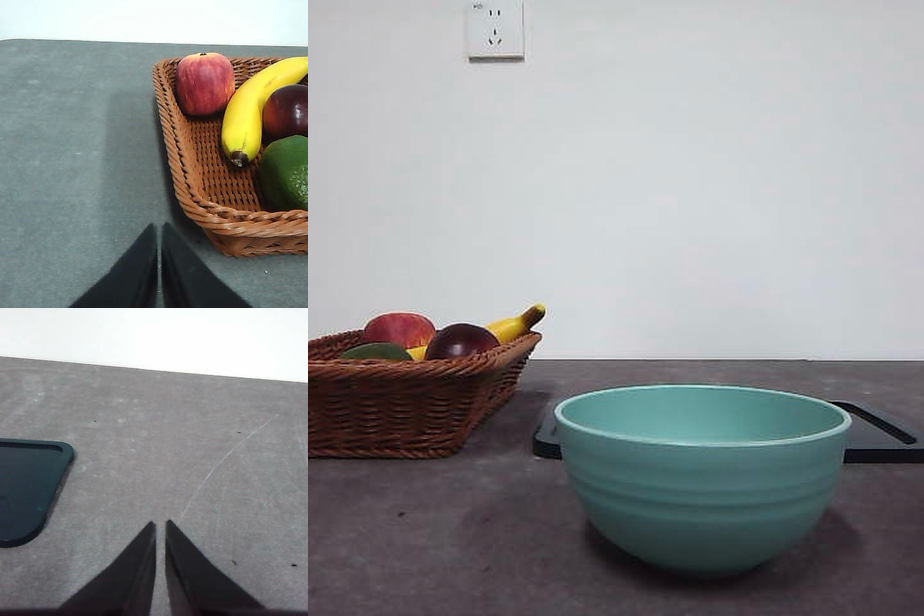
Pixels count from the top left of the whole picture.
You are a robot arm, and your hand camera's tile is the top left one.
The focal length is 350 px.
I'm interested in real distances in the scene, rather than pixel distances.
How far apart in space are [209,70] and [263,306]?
23.8cm

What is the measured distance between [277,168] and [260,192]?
4.7cm

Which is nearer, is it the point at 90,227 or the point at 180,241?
the point at 180,241

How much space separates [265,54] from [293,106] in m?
0.384

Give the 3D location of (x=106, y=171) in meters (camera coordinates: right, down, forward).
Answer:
(-0.046, 0.017, 0.340)

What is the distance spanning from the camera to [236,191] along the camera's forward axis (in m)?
0.306

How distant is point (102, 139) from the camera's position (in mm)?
389

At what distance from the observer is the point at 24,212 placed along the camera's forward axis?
0.291 meters

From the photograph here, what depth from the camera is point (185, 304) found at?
0.075 meters

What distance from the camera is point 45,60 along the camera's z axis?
0.601 m

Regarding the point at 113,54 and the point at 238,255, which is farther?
the point at 113,54

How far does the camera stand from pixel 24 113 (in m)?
0.434

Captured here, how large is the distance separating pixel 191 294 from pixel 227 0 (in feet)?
2.249

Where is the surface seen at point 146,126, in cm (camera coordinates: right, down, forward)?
(-0.9, -3.3, 41.5)

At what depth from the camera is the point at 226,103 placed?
1.268 ft

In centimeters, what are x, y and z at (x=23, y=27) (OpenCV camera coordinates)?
(-25.3, -24.6, 67.8)

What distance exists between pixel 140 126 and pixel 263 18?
428 millimetres

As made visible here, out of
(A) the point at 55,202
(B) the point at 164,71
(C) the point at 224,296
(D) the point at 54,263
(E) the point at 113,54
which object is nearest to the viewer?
(C) the point at 224,296

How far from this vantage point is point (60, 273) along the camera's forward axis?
0.794 ft

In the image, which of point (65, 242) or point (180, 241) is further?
point (65, 242)

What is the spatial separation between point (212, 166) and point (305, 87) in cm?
11.9

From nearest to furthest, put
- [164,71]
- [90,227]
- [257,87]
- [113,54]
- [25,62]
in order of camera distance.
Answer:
[90,227] < [257,87] < [164,71] < [25,62] < [113,54]

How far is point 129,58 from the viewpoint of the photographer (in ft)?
2.045
